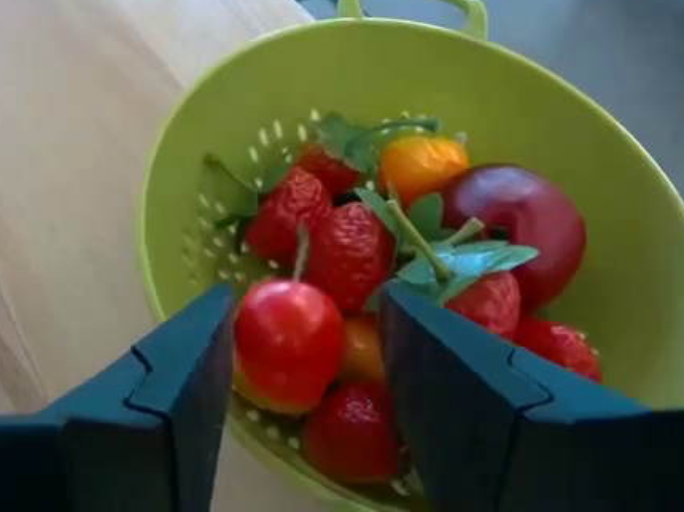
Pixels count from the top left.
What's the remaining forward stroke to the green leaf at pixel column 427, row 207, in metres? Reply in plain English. The along-axis distance from the fingertips to the green leaf at pixel column 427, row 207 works out to 0.044 m.
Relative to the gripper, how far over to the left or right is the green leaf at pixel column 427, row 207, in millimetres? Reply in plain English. The sideways correction needed to align the end effector with the green leaf at pixel column 427, row 207 is 35 mm to the right.
